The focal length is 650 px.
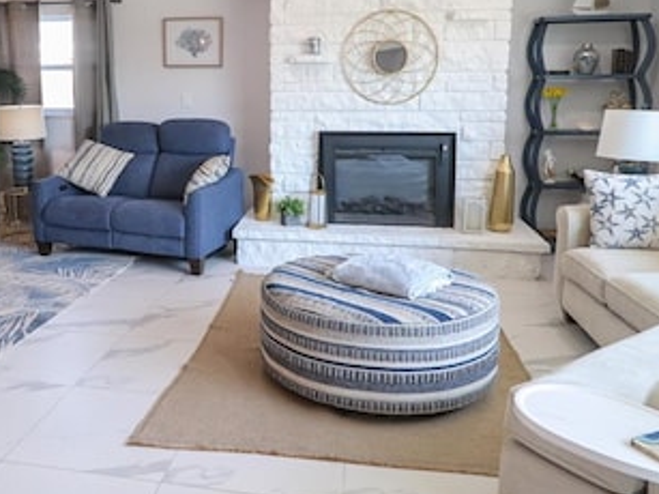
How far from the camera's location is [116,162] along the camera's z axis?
4.95m

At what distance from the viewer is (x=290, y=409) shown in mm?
2713

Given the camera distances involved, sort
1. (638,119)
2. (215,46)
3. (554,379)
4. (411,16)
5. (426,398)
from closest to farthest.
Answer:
1. (554,379)
2. (426,398)
3. (638,119)
4. (411,16)
5. (215,46)

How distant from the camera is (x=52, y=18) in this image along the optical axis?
17.7 feet

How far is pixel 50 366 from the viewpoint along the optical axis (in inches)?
114

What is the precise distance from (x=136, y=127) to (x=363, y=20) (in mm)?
2022

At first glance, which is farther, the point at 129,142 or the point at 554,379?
the point at 129,142

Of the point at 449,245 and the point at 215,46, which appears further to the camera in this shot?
the point at 215,46

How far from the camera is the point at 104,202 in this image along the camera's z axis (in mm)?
4551

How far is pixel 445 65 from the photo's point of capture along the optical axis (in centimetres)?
465

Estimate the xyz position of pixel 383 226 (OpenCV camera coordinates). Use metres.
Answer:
(0.36, -0.17, 4.85)

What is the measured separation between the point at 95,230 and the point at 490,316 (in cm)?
294

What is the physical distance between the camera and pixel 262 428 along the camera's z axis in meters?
2.54

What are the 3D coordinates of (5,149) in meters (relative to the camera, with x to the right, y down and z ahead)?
(-2.92, -0.87, 5.36)

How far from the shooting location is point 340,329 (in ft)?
8.52

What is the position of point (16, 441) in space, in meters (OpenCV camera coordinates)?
(-1.16, 0.72, 2.31)

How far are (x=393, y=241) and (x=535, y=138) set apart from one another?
1.55 meters

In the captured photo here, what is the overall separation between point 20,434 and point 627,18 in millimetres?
4751

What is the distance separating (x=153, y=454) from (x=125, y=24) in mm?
4270

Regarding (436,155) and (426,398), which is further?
(436,155)

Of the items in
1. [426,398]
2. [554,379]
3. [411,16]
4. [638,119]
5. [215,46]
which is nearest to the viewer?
[554,379]

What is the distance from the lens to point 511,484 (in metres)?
2.04

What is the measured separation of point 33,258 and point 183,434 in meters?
2.78
